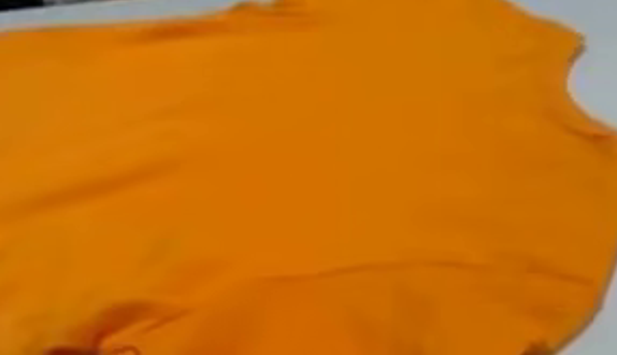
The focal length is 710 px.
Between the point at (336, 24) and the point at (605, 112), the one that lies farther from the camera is the point at (336, 24).
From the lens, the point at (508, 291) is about 276 mm away.
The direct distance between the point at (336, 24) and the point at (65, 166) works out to 241 mm.
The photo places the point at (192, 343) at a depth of 273 mm.
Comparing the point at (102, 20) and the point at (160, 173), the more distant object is the point at (102, 20).
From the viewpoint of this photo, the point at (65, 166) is 427 mm away.
